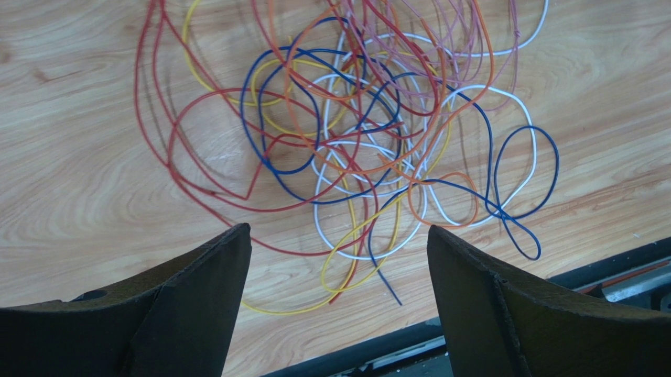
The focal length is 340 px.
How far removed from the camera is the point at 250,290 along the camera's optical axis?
0.260m

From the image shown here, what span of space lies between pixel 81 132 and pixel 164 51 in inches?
2.92

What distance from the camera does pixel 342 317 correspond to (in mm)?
278

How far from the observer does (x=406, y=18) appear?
226mm

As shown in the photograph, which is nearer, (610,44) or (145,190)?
(145,190)

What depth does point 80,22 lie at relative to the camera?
0.198 metres

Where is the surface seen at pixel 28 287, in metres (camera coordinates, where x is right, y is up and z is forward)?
(-0.215, -0.066, 0.232)

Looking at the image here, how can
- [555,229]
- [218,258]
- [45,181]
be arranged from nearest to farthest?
1. [218,258]
2. [45,181]
3. [555,229]

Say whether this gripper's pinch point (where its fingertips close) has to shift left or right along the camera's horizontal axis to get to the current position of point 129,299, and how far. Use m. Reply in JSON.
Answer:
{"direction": "left", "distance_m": 0.042}

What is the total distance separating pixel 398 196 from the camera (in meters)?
0.244

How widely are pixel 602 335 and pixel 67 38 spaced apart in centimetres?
27.4

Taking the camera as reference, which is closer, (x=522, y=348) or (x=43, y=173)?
(x=522, y=348)

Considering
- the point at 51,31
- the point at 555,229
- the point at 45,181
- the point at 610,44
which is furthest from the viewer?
the point at 555,229

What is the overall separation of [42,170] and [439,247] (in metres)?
0.246

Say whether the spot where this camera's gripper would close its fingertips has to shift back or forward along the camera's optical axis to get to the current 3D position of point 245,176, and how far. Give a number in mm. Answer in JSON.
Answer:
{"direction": "forward", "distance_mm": 87}

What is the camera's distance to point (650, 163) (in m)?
0.288

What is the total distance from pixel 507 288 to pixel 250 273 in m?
0.209

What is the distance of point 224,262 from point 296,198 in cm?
13.4

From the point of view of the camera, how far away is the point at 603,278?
12.56 inches

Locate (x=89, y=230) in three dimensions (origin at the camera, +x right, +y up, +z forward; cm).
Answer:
(-17.1, -2.6, 22.9)

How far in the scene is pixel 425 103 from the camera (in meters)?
0.243

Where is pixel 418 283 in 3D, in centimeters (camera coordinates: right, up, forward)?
(6.5, -7.6, 28.2)

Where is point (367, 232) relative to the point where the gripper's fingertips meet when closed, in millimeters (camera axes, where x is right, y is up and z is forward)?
(21, -11, 103)

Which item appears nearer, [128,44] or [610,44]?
[128,44]

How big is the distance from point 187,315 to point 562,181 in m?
0.296

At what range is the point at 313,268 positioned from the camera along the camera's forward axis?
26.3cm

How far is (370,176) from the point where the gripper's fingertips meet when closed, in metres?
0.108
